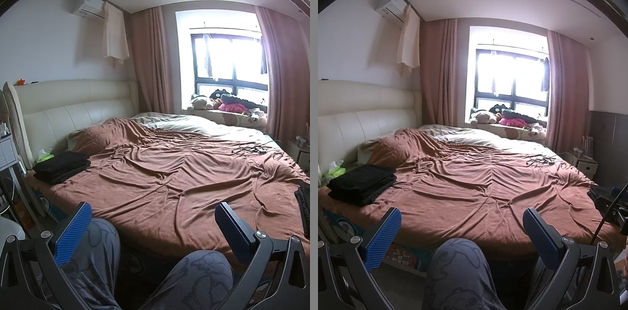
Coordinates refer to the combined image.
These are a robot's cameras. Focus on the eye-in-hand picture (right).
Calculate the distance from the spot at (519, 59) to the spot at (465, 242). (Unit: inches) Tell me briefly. The spot at (519, 59) and the spot at (465, 242) sit about 117 inches from each other.
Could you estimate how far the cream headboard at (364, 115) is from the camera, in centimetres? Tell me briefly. The range from the camera to the cream headboard at (364, 115) is 93 centimetres.
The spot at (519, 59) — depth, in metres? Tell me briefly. The spot at (519, 59) has a depth from the camera of 2.28 metres.
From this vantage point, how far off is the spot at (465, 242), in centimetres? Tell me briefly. The range from the camera to the spot at (465, 242) is 33 centimetres.
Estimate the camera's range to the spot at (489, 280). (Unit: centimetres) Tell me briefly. The distance from the camera to the spot at (489, 280) is 23 centimetres.
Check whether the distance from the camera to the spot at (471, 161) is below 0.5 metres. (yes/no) no
